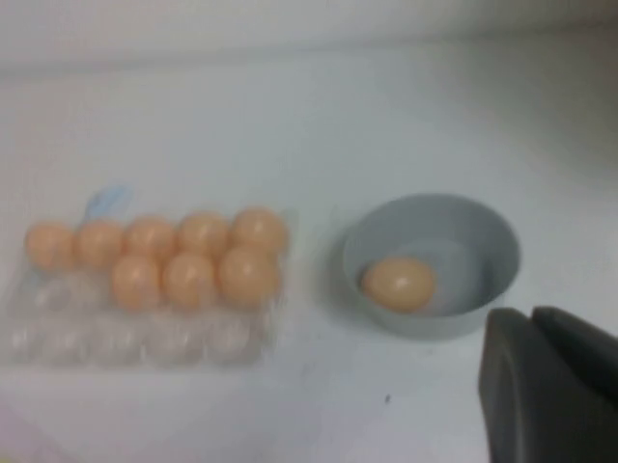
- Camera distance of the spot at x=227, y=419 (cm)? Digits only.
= 40.0
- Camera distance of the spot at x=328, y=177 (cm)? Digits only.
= 55.7
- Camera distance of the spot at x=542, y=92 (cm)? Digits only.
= 56.8
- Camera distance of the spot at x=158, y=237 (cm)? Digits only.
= 48.9
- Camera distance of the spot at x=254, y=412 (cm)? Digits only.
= 39.9
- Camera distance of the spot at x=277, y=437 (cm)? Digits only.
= 38.2
